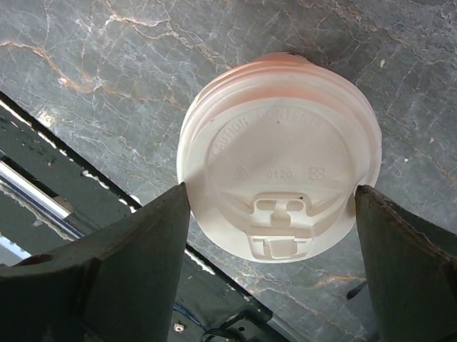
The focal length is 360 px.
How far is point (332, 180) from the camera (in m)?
0.142
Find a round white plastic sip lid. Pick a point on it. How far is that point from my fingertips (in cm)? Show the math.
Where the fingertips would meet: at (272, 192), depth ≈ 15.0 cm
Round white plastic sip lid: at (279, 146), depth ≈ 13.6 cm
Ahead = object depth − fingertip depth = 13.6 − 15.0 = -1.4 cm
Right of the fingertips ≈ 0.3 cm
Down from the fingertips ≈ -1.9 cm
Total distance = √(ahead² + right² + down²) = √((-1.4)² + 0.3² + (-1.9)²) = 2.4 cm
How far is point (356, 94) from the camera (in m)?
0.141
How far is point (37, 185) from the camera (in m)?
0.306
